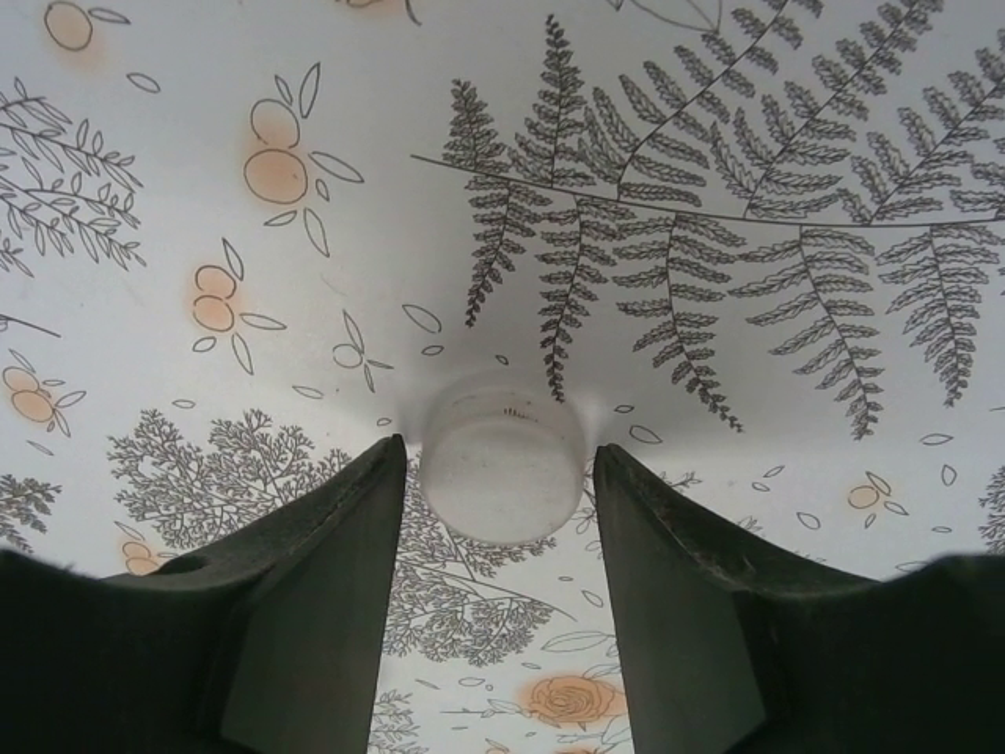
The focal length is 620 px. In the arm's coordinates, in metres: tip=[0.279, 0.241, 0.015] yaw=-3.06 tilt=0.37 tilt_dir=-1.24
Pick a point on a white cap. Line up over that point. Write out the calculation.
White cap: at (503, 473)
Where the gripper would land: (498, 454)
Gap right in the image ~ 0.002 m
Gap up in the image ~ 0.003 m
Image right, in the arm's axes = (cos(yaw), sin(yaw)) = (cos(-3.06), sin(-3.06)) = (-0.997, -0.082)
Image up, in the arm's axes = (-sin(yaw), cos(yaw)) = (0.082, -0.997)
Move = gap right * image right + gap up * image up = 0.002 * (-0.997, -0.082) + 0.003 * (0.082, -0.997) = (-0.002, -0.003) m
Target = tip + move = (0.279, 0.241) + (-0.002, -0.003) = (0.277, 0.238) m
Length of the move = sqrt((-0.002)**2 + (-0.003)**2) = 0.004 m
Lined up already (within 0.02 m)? 0.004 < 0.02, so yes
